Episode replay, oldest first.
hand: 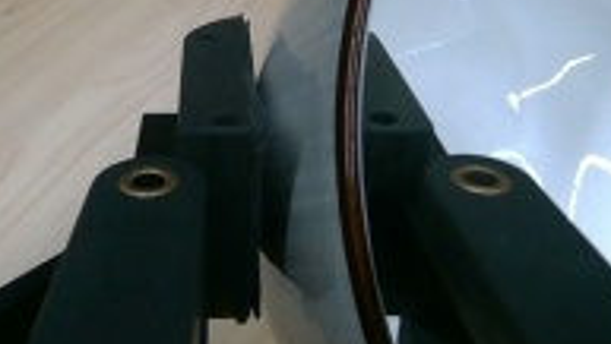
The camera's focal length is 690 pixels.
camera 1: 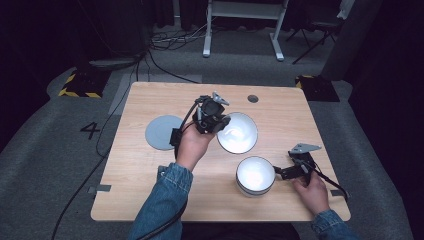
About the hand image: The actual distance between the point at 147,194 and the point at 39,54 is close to 26.6cm.
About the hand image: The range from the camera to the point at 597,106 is 17.8cm.
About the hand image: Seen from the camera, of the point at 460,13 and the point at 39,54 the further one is the point at 39,54.
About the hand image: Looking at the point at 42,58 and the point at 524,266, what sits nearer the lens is the point at 524,266.
